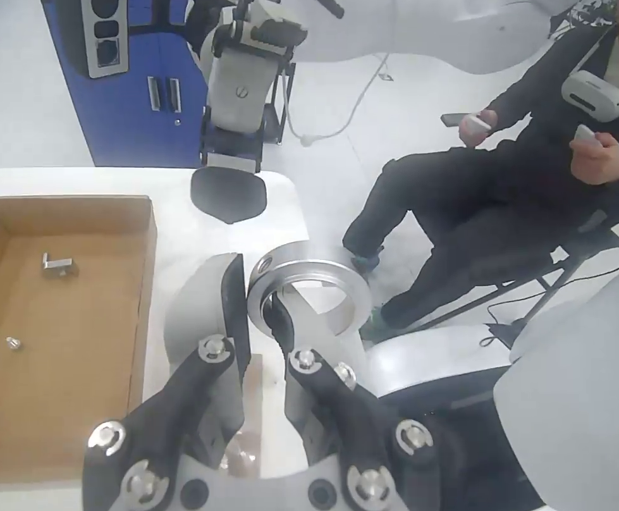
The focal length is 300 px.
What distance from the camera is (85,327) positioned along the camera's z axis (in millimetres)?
316

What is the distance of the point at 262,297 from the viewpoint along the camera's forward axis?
0.124 meters

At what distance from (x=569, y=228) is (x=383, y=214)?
0.497 meters

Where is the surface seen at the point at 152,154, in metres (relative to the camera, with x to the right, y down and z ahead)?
(-0.650, -0.424, 1.206)

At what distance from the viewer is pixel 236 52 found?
193mm

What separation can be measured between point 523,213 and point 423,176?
28.6 centimetres

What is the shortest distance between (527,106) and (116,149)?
1430mm

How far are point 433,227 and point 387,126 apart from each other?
1.457 metres

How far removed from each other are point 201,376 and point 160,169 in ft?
1.778

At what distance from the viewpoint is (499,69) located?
1.275 ft

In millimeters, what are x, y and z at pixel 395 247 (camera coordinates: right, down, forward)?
(390, -33, 1468)

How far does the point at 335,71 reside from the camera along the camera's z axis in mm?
2756

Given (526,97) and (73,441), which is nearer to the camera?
(73,441)

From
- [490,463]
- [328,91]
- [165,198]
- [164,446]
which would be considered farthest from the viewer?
[328,91]

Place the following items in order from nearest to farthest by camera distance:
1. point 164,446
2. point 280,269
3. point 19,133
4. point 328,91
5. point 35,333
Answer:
point 164,446 → point 280,269 → point 35,333 → point 19,133 → point 328,91

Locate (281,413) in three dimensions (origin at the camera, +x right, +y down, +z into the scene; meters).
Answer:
(-0.030, 0.174, 0.319)

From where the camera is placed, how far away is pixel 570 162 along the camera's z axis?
2.767ft

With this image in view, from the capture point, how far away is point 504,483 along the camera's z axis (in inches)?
25.50

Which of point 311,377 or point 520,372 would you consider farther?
point 520,372

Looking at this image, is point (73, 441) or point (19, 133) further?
point (19, 133)

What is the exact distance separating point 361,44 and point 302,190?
4.235ft

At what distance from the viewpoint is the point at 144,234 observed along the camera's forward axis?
1.388ft

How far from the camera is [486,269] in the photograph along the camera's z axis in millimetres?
860
